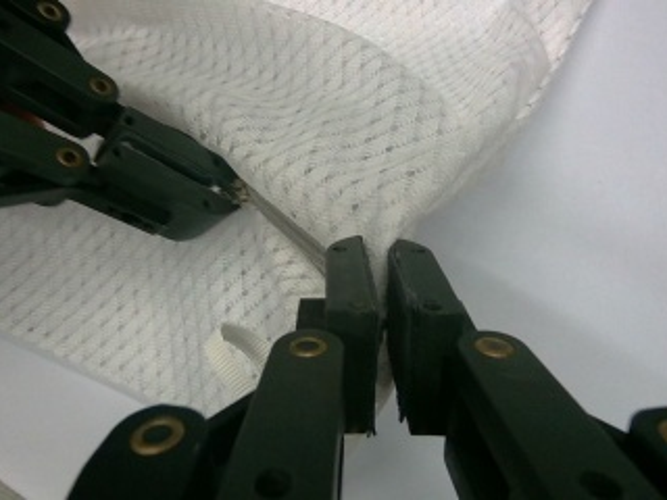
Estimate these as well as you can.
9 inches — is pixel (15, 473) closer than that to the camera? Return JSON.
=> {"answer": true}
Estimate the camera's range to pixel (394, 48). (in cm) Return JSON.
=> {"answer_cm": 18.4}
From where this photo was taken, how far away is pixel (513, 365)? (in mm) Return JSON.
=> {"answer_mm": 67}
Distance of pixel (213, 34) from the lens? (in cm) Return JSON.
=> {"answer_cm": 17.3}
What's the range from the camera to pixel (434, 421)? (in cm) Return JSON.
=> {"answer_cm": 7.8}
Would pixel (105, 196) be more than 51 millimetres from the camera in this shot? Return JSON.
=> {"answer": true}
